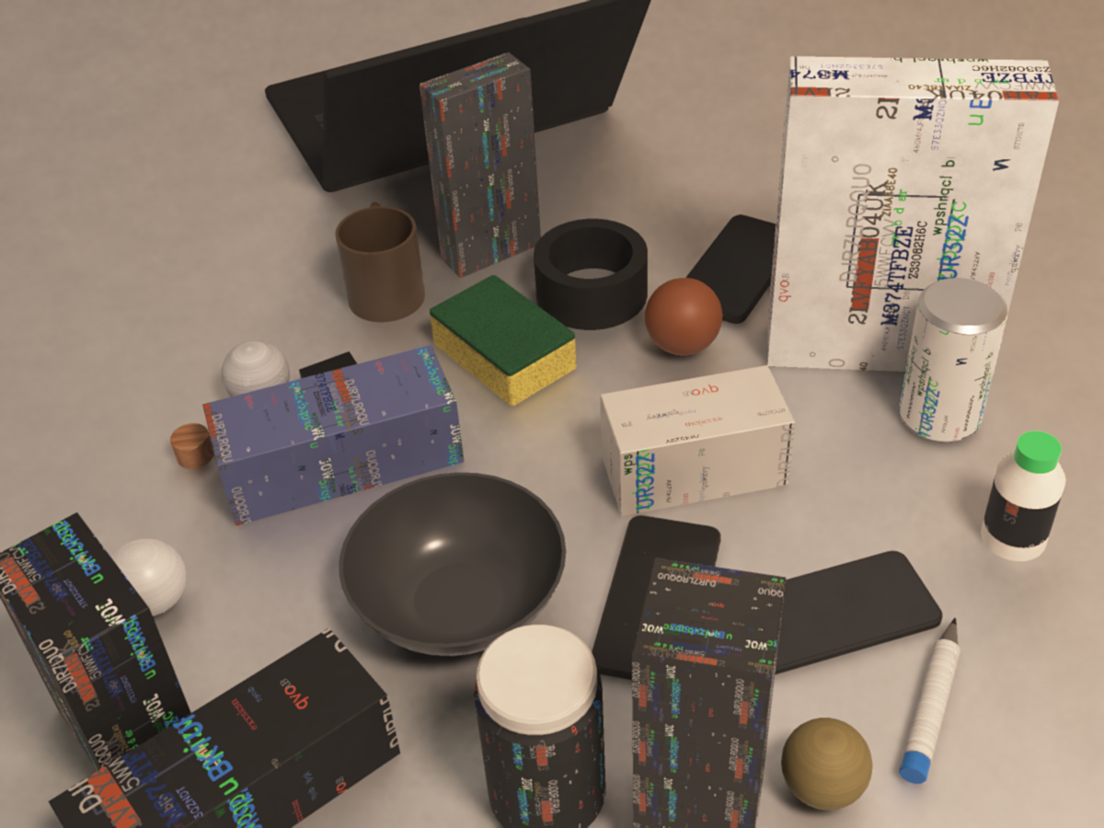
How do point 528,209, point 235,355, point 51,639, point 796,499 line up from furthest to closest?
1. point 528,209
2. point 235,355
3. point 796,499
4. point 51,639

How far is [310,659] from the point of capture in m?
0.896

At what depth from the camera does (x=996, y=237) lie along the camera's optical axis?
1064mm

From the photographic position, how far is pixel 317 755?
0.860 metres

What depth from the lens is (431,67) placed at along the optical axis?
49.67 inches

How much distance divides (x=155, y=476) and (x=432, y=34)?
737mm

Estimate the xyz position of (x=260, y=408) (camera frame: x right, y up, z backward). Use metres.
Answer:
(-0.227, 0.005, -1.072)

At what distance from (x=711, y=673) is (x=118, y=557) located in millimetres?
479

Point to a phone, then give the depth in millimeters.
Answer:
(852, 609), 981 millimeters

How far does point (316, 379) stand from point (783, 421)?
0.368m

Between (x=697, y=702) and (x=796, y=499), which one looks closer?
(x=697, y=702)

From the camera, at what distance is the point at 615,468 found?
105.4cm

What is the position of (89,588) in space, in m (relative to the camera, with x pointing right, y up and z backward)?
(-0.279, -0.105, -0.829)

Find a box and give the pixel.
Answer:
[703,695]

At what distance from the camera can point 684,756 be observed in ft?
2.553

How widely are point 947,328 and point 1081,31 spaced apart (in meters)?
0.724

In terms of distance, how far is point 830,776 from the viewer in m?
0.841

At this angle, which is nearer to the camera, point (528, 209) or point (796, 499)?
point (796, 499)

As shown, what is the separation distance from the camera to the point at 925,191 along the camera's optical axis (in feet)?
3.419
